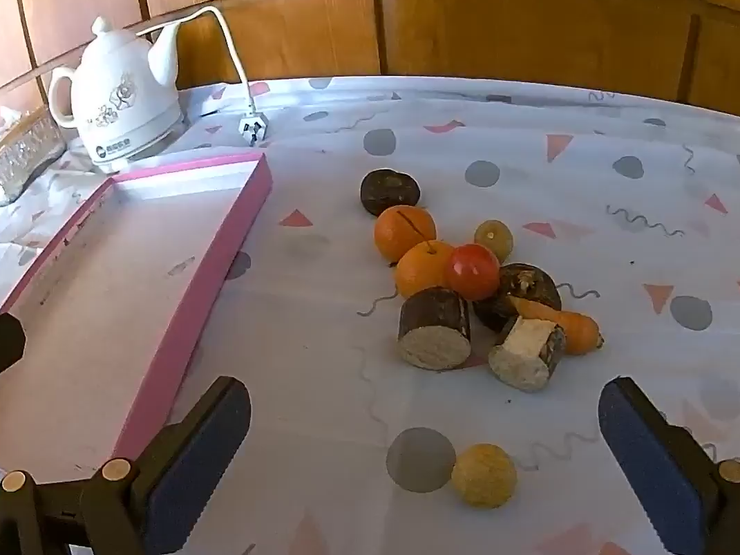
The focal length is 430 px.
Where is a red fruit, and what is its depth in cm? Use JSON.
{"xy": [473, 270], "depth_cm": 21.0}
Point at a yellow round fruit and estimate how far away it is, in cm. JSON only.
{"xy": [481, 474], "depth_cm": 14.7}
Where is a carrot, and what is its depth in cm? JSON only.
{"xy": [569, 324], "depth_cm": 20.4}
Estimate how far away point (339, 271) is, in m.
0.27
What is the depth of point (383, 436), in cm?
18.0
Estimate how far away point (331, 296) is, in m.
0.25
